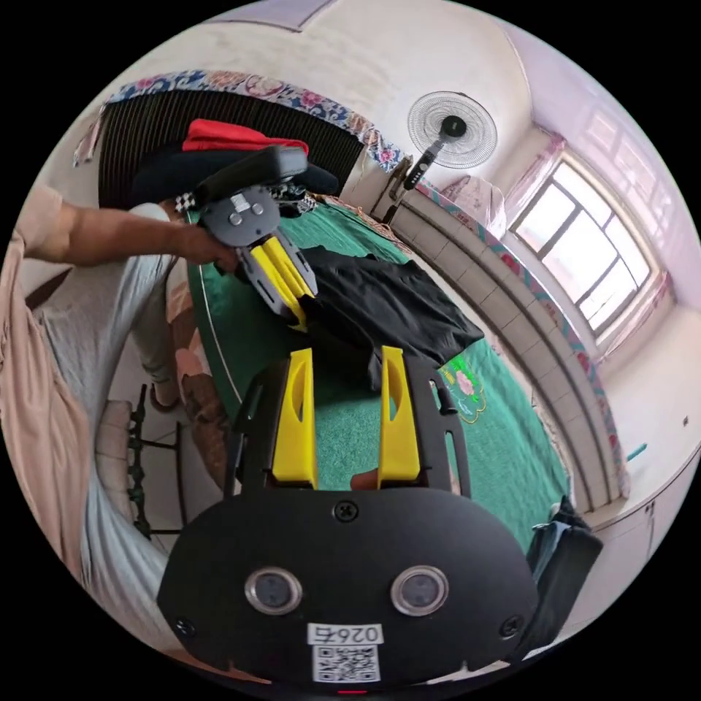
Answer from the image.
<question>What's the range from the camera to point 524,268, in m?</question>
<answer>1.183 m</answer>
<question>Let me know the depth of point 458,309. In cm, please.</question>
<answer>75.4 cm</answer>
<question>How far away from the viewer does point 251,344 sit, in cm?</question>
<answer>32.1 cm</answer>
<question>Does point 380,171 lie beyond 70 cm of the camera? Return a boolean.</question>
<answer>true</answer>
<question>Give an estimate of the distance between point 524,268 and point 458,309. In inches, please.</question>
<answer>44.4 in</answer>
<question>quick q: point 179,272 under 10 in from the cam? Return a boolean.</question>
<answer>false</answer>
